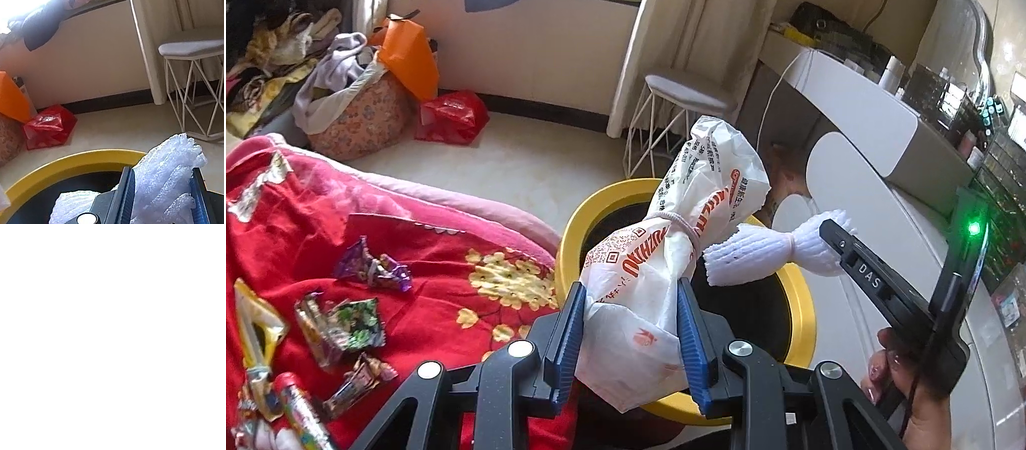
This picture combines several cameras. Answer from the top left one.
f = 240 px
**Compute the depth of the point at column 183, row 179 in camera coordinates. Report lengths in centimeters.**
10.0 centimeters, roughly.

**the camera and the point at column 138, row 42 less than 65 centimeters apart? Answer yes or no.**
no

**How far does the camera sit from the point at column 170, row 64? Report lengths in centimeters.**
89.7 centimeters.

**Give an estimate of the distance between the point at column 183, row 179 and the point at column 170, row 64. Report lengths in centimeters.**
84.8 centimeters

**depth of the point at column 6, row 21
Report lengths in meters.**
The camera is 1.745 meters from the point at column 6, row 21.

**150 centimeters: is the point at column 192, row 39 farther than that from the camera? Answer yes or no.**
no

